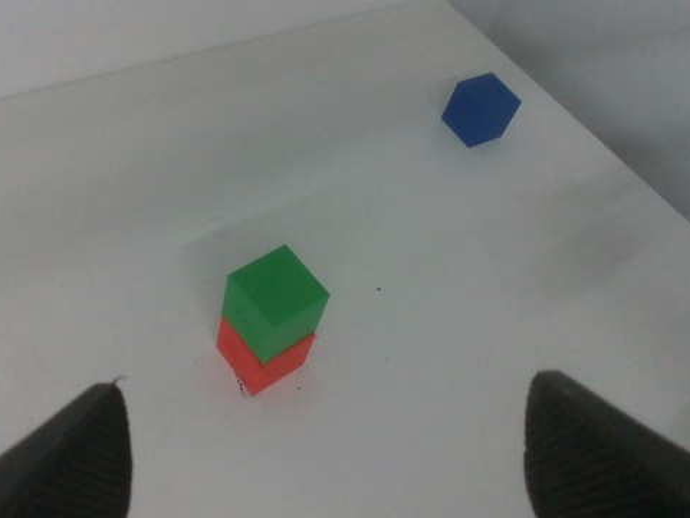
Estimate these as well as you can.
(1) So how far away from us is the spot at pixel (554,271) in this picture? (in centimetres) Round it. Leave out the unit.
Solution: 62
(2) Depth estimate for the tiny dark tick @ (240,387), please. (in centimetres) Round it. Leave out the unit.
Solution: 49
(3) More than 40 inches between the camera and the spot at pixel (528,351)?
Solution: no
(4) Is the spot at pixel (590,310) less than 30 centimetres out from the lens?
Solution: no
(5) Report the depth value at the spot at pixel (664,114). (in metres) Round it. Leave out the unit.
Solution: 0.85
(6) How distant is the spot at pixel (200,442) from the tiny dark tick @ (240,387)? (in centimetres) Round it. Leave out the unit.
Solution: 5
